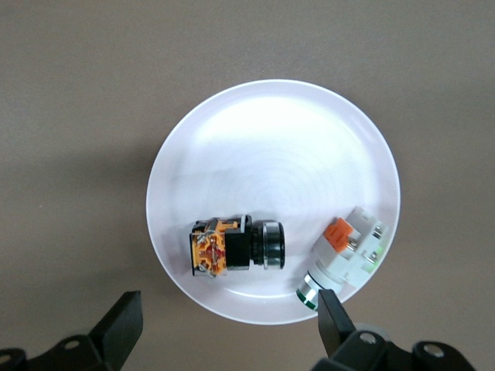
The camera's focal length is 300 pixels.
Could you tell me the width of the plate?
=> Just about 18 cm.
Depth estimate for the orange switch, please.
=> Estimated at 21 cm.
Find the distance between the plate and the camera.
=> Estimated at 22 cm.
